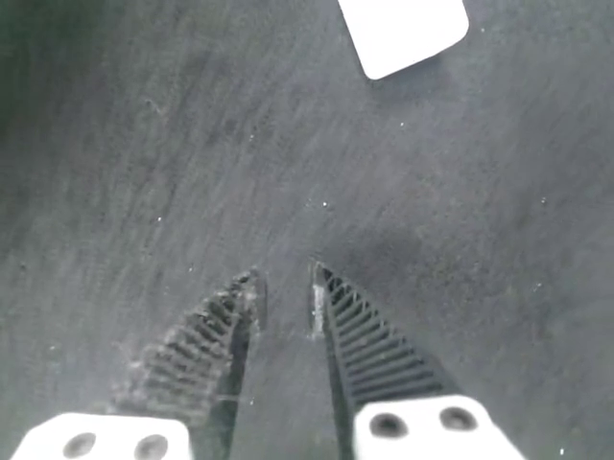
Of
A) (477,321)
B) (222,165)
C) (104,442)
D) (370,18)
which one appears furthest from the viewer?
(477,321)

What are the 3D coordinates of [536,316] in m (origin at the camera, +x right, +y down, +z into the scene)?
(0.096, 0.038, 0.180)

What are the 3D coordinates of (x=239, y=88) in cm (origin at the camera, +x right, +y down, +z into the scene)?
(-2.2, -4.7, 15.1)

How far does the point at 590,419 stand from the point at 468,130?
0.464ft

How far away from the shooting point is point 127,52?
0.145 metres

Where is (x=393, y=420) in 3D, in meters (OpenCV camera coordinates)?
(0.016, 0.035, 0.078)

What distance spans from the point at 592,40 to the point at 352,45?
0.091 metres

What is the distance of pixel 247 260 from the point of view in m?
0.163

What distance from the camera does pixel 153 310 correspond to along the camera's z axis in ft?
0.534

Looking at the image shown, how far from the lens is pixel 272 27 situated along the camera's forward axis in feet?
0.488

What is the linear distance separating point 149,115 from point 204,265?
0.057 m

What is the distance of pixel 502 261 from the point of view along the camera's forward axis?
0.174m

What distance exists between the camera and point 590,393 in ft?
0.623

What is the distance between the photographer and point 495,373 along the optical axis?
183 millimetres

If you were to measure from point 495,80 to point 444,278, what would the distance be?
77 millimetres

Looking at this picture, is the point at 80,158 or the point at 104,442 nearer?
the point at 104,442

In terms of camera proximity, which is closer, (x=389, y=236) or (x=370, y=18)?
(x=370, y=18)

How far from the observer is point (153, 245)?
0.519 feet

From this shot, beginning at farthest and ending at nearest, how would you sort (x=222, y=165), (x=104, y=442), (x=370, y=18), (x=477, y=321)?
(x=477, y=321) → (x=222, y=165) → (x=370, y=18) → (x=104, y=442)

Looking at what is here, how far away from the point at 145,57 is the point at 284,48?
47 mm

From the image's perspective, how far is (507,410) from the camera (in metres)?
0.187

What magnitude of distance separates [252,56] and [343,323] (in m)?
0.097

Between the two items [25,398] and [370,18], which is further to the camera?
[25,398]
